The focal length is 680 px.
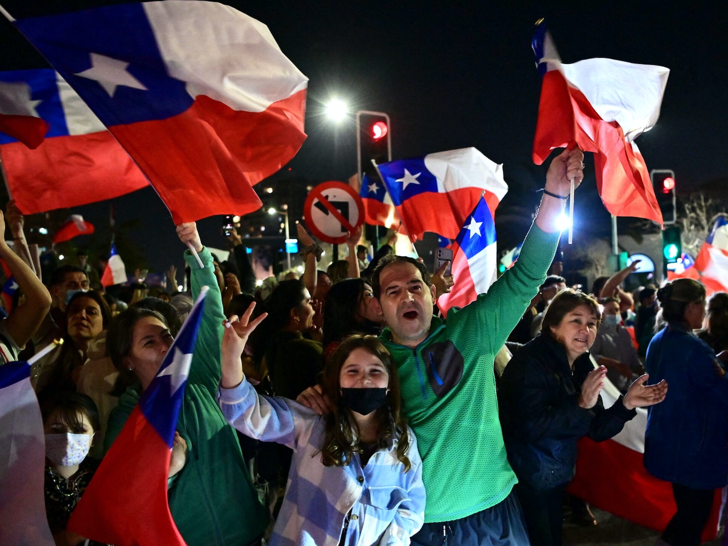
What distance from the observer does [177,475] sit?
2938 mm

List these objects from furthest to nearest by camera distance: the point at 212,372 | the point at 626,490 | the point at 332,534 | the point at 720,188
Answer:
the point at 720,188
the point at 626,490
the point at 212,372
the point at 332,534

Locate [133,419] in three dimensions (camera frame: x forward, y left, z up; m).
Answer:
(2.61, 0.86, -0.55)

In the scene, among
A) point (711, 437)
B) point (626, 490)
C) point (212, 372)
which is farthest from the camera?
point (626, 490)

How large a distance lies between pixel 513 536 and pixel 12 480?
81.8 inches

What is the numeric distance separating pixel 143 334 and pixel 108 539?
99 cm

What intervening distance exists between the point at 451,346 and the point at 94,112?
212cm

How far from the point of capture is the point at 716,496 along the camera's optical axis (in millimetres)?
4738

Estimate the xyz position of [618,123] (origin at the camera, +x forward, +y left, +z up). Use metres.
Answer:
(3.84, -1.48, 0.87)

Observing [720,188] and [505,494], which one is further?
[720,188]

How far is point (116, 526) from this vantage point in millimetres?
2502

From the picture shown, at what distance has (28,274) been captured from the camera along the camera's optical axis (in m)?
4.34

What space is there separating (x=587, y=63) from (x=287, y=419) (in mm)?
2530

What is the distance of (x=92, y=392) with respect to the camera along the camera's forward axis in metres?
3.96

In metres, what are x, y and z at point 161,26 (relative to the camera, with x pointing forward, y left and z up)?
(3.54, 1.03, 1.26)

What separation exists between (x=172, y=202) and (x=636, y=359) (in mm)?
5550

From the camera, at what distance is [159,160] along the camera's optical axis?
359 centimetres

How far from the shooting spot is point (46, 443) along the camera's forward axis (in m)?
2.93

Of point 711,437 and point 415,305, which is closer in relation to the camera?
point 415,305

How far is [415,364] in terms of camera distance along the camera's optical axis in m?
3.14

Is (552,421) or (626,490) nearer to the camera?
(552,421)

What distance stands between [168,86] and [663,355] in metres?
3.45

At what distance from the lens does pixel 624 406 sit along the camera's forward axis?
356 centimetres
